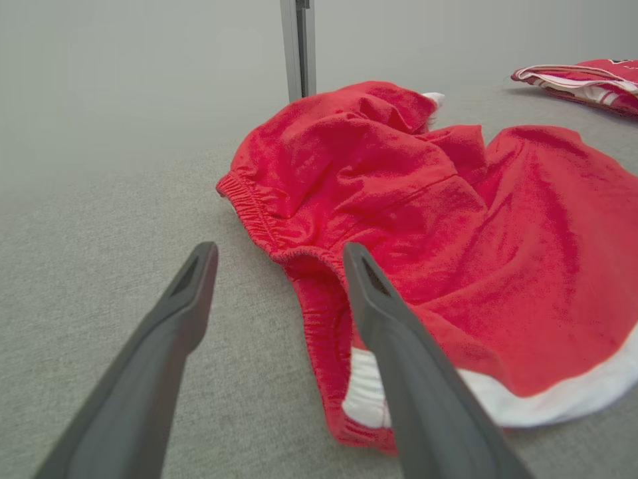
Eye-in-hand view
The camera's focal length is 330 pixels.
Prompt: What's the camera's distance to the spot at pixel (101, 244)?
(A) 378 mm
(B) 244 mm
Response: (B)

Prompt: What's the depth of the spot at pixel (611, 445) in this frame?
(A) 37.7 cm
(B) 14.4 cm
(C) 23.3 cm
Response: (B)

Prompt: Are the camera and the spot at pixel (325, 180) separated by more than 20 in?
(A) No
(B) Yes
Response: (A)

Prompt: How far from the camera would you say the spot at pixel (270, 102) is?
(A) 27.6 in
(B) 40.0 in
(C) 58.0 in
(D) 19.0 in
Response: (A)

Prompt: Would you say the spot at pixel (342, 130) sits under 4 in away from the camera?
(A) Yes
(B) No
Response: (B)

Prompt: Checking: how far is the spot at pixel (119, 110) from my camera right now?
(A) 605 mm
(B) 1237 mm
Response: (A)

